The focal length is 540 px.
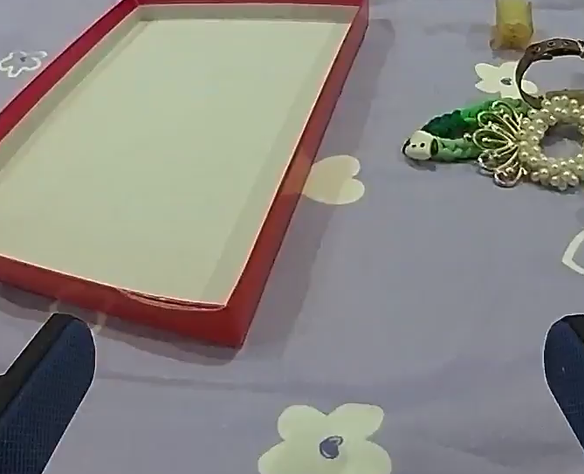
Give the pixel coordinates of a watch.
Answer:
[559,67]

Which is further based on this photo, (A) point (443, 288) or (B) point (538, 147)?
(B) point (538, 147)

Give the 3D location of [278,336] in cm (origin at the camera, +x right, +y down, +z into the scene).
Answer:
(-0.6, 4.1, 21.7)

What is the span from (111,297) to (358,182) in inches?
5.27

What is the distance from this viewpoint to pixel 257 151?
0.987ft

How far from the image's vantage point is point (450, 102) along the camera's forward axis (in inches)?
12.27

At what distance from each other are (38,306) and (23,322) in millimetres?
11

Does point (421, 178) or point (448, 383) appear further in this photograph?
point (421, 178)

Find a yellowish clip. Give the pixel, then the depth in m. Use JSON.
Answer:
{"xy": [510, 20], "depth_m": 0.320}

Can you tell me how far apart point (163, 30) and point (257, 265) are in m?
0.28

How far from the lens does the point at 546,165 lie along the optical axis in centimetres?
25.5

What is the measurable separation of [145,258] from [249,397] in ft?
0.32

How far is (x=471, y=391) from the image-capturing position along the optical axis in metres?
0.18

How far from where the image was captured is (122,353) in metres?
0.22

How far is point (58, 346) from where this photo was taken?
97 mm

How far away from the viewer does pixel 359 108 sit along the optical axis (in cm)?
31.5

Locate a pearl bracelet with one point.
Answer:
[571,136]

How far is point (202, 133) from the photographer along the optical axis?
1.043 feet

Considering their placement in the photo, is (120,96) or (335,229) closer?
(335,229)

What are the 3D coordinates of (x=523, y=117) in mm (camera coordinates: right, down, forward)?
(129, -65, 276)
